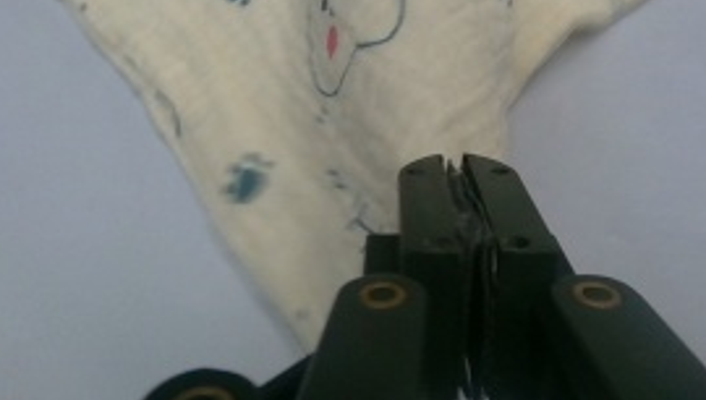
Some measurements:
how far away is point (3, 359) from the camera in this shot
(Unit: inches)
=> 7.2 in
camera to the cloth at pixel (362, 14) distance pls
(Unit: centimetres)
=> 16.1 cm
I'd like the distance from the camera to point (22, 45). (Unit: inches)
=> 8.7 in
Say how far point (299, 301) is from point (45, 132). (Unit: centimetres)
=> 11.3 cm
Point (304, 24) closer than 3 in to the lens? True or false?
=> false
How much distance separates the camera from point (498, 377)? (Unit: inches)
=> 3.1 in
